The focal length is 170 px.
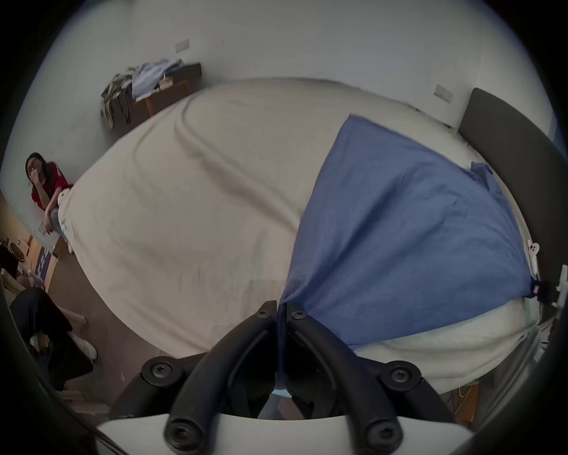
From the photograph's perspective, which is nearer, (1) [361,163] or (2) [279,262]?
(2) [279,262]

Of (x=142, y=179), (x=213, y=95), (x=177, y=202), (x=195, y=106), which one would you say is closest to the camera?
(x=177, y=202)

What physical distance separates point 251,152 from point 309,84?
866 mm

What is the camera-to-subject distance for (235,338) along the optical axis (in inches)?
2.52

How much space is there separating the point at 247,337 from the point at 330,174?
21.5 cm

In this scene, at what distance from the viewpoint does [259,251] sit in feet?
0.55

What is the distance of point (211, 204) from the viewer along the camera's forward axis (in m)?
0.20

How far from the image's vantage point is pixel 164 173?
236 mm

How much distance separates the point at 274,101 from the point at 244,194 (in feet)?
1.51

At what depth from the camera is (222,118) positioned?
368 mm

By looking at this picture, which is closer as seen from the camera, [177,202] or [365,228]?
[365,228]

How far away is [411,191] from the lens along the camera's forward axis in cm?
20.9

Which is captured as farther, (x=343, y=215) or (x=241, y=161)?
(x=241, y=161)

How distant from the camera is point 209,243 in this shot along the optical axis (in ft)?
0.57

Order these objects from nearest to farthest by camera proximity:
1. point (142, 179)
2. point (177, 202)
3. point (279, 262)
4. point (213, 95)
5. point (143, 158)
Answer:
point (279, 262) < point (177, 202) < point (142, 179) < point (143, 158) < point (213, 95)

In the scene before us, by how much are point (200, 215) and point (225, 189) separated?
4.9 centimetres

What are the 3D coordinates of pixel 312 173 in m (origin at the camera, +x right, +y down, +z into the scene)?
(0.039, -0.078, 0.227)

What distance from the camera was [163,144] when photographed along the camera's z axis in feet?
1.01

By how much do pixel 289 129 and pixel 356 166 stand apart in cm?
17.2

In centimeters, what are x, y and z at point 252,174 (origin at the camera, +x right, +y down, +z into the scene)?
(-4.4, -7.6, 22.5)

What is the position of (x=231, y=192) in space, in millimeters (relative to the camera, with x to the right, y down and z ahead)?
(-68, -47, 207)

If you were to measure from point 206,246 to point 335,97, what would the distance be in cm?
74.0

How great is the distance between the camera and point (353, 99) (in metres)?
0.57
